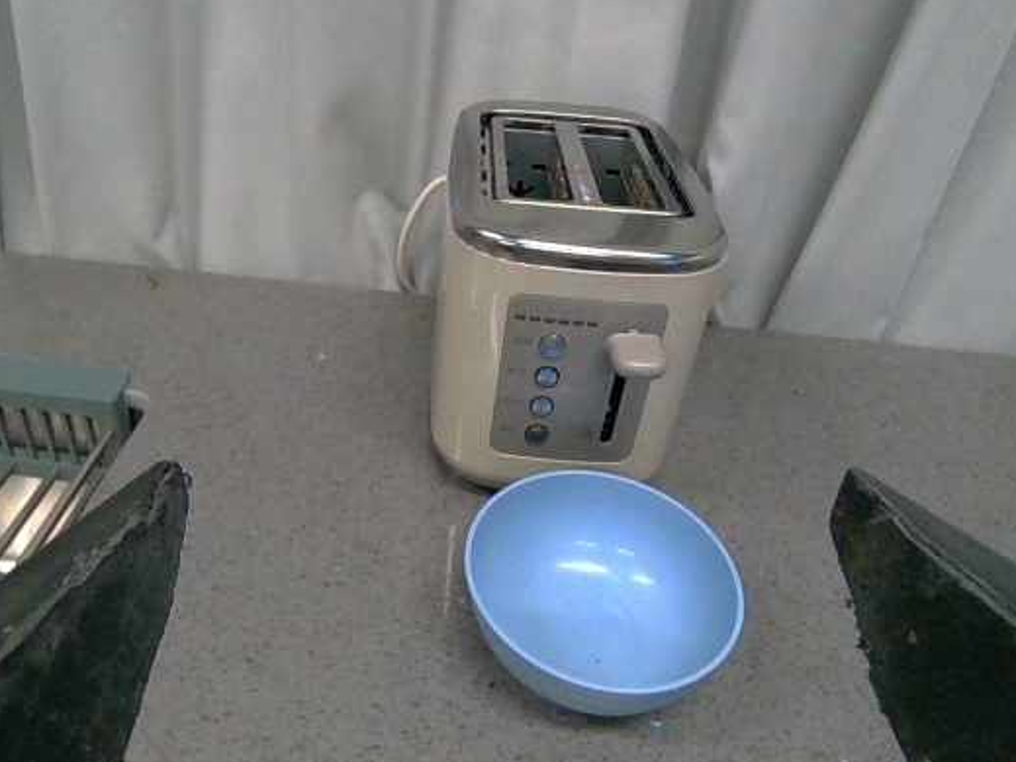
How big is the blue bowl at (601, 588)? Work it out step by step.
Physical size ≈ 13.8 cm
Edge pixels: (521, 482), (682, 697)
Size in the image = √((682 − 521)² + (697 − 482)²) = 269 px
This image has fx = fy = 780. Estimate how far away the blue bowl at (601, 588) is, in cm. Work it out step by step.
Distance from the camera = focal length × physical size ÷ size in the image = 780 × 13.8 ÷ 269 = 40.0 cm
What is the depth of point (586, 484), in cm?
44.0
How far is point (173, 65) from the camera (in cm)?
62.1
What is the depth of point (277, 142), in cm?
64.0
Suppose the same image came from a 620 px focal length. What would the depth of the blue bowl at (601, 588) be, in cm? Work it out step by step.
Distance from the camera = focal length × physical size ÷ size in the image = 620 × 13.8 ÷ 269 = 31.8 cm
